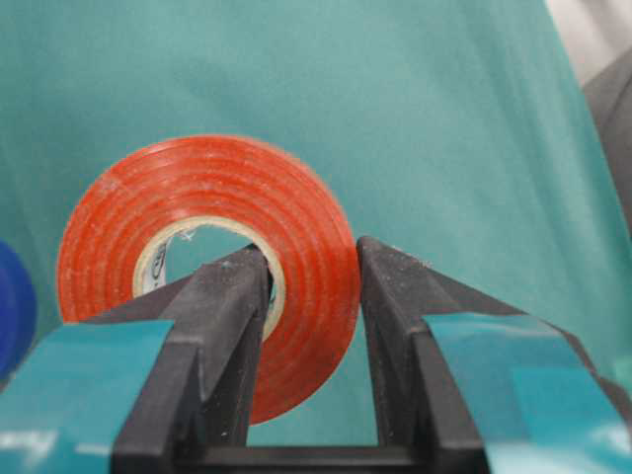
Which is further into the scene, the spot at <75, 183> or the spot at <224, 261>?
the spot at <75, 183>
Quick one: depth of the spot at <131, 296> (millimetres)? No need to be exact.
about 147 mm
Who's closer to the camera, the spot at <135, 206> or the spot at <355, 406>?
the spot at <135, 206>
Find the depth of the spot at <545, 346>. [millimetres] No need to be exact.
about 88 mm
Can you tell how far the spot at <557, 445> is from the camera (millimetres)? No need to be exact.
about 68 mm
